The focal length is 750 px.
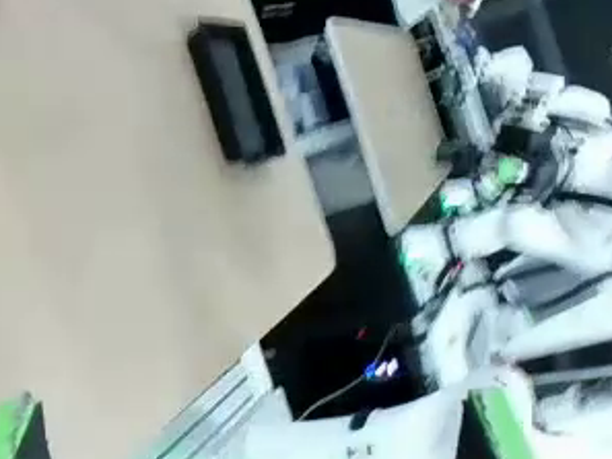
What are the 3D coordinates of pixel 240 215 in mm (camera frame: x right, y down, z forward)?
(-79, -17, 891)

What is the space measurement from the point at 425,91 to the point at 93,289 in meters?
2.331

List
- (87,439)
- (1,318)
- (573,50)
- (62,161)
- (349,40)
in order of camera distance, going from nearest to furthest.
(1,318)
(87,439)
(62,161)
(349,40)
(573,50)

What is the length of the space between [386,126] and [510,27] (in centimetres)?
291.2

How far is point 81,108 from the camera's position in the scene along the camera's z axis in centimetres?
64.3

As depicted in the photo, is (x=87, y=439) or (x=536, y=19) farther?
(x=536, y=19)

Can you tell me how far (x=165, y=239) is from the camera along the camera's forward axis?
0.723 meters

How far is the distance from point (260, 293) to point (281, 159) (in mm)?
233

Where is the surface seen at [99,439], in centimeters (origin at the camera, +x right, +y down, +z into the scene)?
(-16.0, 16.6, 55.6)

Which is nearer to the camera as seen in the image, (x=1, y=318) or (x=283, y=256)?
(x=1, y=318)

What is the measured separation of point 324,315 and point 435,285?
344mm

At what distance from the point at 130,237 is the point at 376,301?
4.574 ft

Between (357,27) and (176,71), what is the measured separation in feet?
4.619

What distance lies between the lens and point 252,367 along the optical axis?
3.517 feet

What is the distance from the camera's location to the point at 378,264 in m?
1.991

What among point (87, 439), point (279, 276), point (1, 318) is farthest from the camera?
point (279, 276)

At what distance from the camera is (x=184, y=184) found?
78.3 cm

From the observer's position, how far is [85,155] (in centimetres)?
63.5

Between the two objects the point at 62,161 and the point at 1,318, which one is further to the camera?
the point at 62,161

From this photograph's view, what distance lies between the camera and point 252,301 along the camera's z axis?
85.6 cm

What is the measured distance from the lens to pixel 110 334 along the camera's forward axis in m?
0.606

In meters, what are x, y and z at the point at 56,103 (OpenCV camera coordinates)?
(-0.214, -0.108, 0.613)

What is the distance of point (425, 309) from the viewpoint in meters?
2.078
